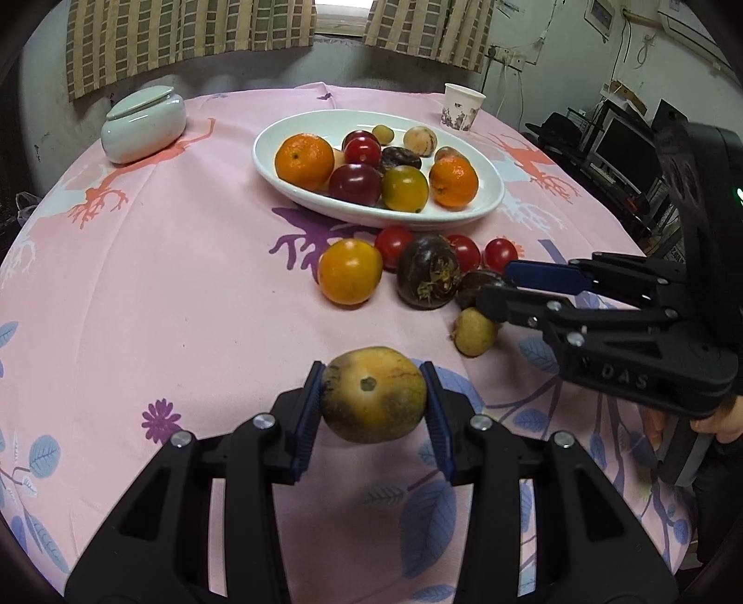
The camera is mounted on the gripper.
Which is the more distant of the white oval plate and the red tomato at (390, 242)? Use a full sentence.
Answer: Between the white oval plate and the red tomato at (390, 242), the more distant from the lens is the white oval plate.
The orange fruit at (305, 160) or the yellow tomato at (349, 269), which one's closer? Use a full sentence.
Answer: Of the yellow tomato at (349, 269) and the orange fruit at (305, 160), nearest the camera position is the yellow tomato.
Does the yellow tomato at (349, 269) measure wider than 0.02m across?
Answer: Yes.
